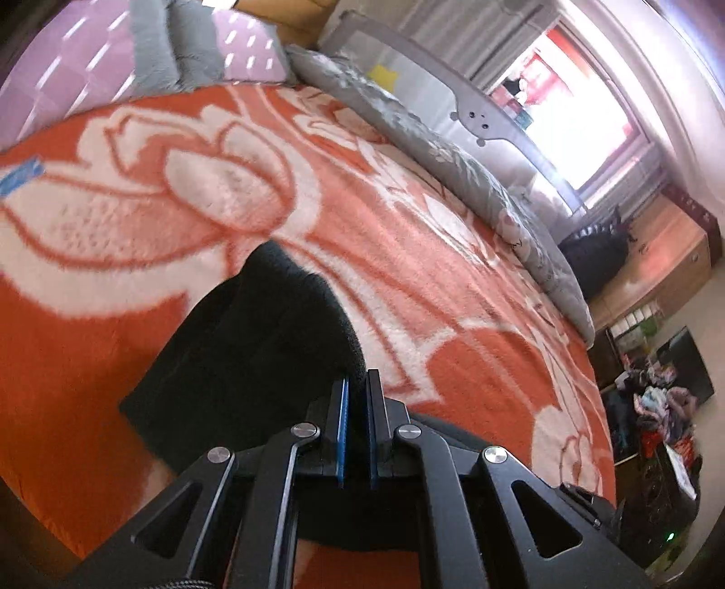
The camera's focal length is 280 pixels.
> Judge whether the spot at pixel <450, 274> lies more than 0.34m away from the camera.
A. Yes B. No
A.
